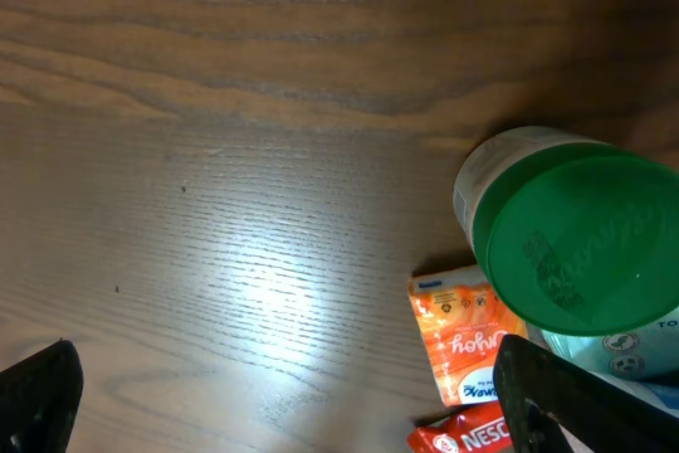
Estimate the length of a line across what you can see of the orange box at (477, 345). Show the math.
True size ≈ 7.4 cm
Endpoints: (454, 270), (495, 399)
Apparent size = √((495 − 454)² + (399 − 270)²) = 135 px
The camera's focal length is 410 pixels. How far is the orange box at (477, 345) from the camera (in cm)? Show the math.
Depth = focal length × true size ÷ apparent size = 410 × 7.4 ÷ 135 = 22.5 cm
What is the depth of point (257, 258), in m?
0.263
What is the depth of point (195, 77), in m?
0.236
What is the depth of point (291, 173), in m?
0.240
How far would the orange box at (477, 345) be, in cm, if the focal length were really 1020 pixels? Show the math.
Depth = focal length × true size ÷ apparent size = 1020 × 7.4 ÷ 135 = 55.9 cm
